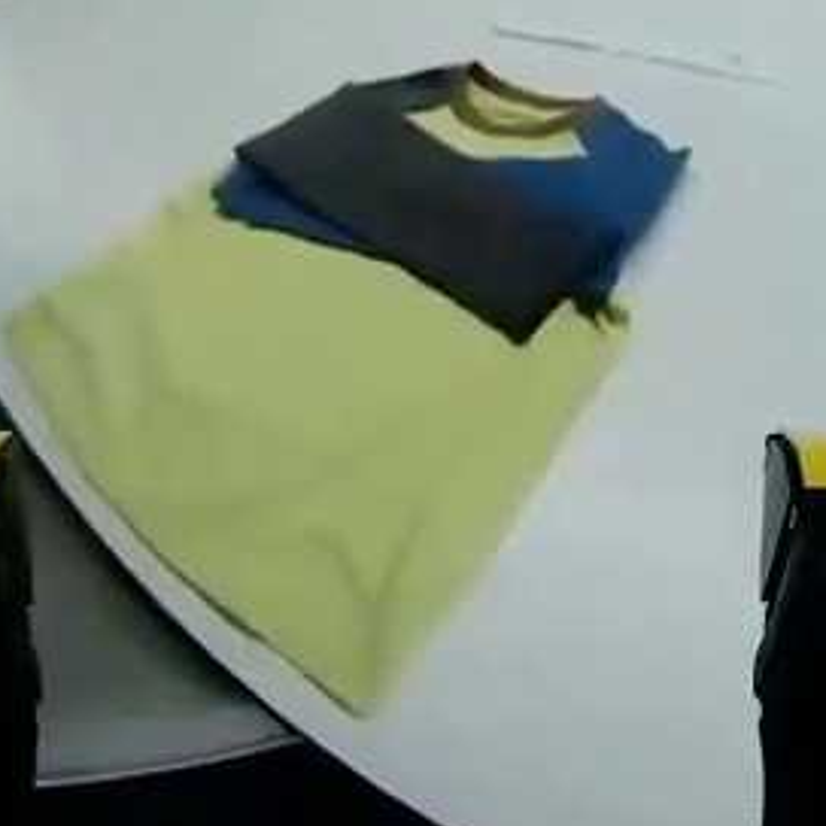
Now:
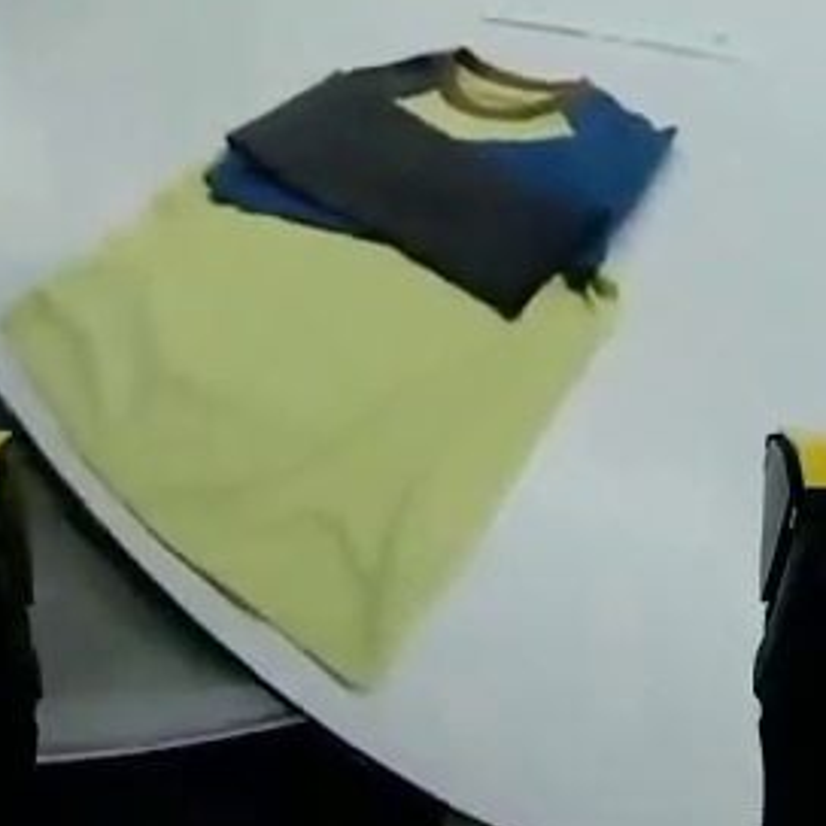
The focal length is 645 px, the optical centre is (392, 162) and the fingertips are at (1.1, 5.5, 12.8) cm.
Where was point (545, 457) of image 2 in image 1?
[553, 482]
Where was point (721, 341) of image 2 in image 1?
[732, 367]
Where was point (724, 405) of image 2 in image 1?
[734, 431]
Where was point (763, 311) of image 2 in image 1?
[776, 336]
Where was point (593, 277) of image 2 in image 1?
[604, 304]
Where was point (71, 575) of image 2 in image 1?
[70, 588]
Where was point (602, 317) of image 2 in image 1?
[613, 343]
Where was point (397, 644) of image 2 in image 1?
[400, 667]
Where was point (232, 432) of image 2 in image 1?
[236, 450]
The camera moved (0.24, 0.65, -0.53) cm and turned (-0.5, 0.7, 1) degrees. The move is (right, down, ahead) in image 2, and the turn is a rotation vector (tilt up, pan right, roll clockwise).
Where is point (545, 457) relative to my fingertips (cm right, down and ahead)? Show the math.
Same point in image 1: (553, 482)
Lens distortion: too large to triangulate
Depth: about 26.8 cm
Right of the camera: about 7.0 cm
Down from the camera: about 13.5 cm
Offset = (right, down, depth) - fingertips = (7.0, 13.5, 26.8) - (1.1, 5.5, 12.8) = (5.9, 8.0, 14.0) cm
Between the fingers? no
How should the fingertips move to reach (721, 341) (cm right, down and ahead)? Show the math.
Same point in image 1: (732, 367)
Lens distortion: too large to triangulate
Depth: about 29.5 cm
Right of the camera: about 17.1 cm
Down from the camera: about 9.3 cm
Offset = (right, down, depth) - fingertips = (17.1, 9.3, 29.5) - (1.1, 5.5, 12.8) = (16.0, 3.8, 16.7) cm
Between the fingers? no
